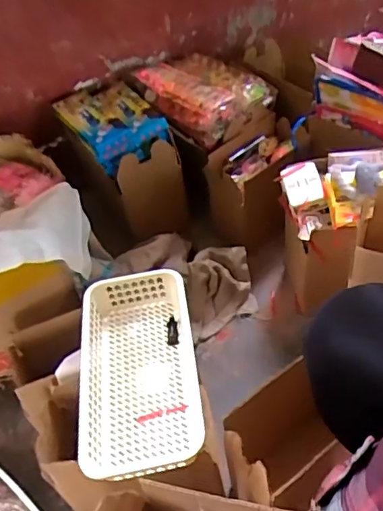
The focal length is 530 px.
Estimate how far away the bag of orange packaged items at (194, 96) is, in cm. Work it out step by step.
Opposite edges: (132, 70), (215, 147)
True size ≈ 22.7 cm
Size in pixels = √((215 - 132)² + (147 - 70)²) = 113 px
Depth = focal length · true size / size in pixels = 530 · 22.7 / 113 = 106.5 cm
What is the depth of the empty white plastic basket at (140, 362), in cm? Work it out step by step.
Opposite edges: (120, 276), (144, 476)
True size ≈ 24.6 cm
Size in pixels = √((144 - 120)² + (476 - 276)²) = 201 px
Depth = focal length · true size / size in pixels = 530 · 24.6 / 201 = 64.9 cm
